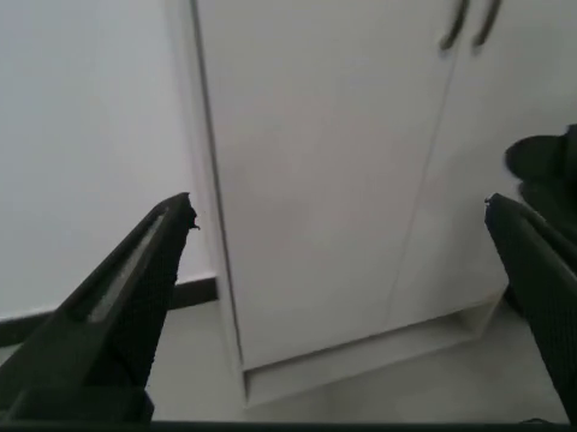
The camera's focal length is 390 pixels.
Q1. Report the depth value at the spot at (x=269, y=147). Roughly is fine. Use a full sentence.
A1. In camera coordinates, the spot at (x=269, y=147) has a depth of 13 inches.

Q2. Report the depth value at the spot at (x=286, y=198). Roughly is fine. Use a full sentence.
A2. In camera coordinates, the spot at (x=286, y=198) has a depth of 14 inches.

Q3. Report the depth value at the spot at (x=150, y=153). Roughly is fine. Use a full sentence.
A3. In camera coordinates, the spot at (x=150, y=153) has a depth of 21 inches.

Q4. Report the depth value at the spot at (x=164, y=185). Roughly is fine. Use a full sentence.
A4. In camera coordinates, the spot at (x=164, y=185) has a depth of 22 inches.

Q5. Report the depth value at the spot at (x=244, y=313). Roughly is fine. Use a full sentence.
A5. In camera coordinates, the spot at (x=244, y=313) has a depth of 18 inches.

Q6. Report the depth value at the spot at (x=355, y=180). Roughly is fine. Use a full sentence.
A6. In camera coordinates, the spot at (x=355, y=180) has a depth of 15 inches.

